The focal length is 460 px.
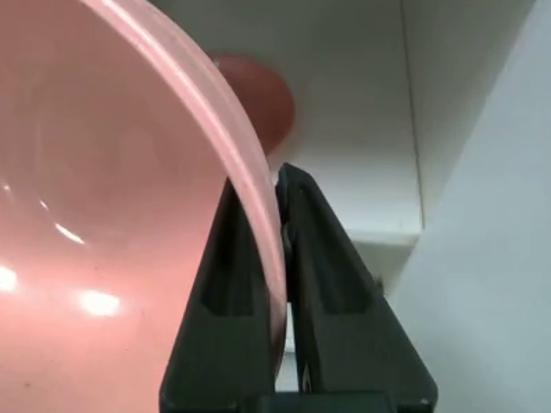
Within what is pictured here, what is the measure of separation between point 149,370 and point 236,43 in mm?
383

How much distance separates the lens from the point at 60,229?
0.507 feet

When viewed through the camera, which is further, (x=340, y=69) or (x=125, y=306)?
(x=340, y=69)

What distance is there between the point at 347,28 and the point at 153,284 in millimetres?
391

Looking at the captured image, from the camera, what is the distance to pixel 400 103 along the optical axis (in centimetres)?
39.6

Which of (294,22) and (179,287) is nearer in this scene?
(179,287)

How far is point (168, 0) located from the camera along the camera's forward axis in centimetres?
49.5

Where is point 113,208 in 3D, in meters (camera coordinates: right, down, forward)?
(-0.056, 0.001, 0.148)

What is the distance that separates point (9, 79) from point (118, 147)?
0.039m

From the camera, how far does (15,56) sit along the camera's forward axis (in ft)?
0.407

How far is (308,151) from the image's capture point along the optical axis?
1.229 feet

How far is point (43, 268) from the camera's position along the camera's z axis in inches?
6.07

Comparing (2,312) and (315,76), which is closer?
(2,312)

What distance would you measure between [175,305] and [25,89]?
8.3 centimetres

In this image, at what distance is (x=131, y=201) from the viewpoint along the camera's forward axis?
5.72 inches

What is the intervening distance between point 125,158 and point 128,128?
0.43 inches

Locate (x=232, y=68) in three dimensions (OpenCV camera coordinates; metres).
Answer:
(-0.043, -0.133, 0.426)

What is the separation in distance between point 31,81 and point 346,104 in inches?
12.05

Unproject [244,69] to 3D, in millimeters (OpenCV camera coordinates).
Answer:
(-30, -130, 421)

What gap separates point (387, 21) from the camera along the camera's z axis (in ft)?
1.505

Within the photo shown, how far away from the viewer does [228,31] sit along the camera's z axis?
461mm
